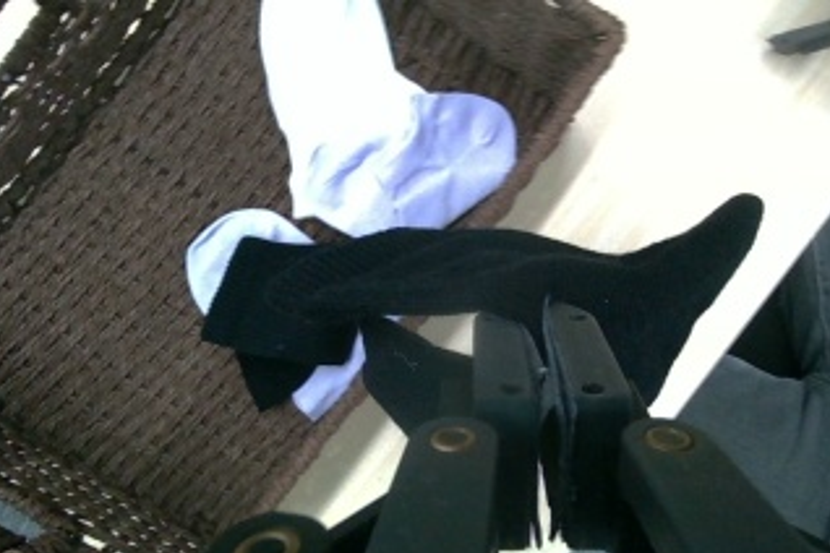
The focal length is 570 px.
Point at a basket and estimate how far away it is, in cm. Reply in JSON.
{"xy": [103, 449], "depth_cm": 36.8}
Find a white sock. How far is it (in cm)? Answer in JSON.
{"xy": [403, 152], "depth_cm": 34.4}
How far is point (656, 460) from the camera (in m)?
0.068
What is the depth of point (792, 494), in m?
0.487
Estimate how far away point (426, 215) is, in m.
0.354
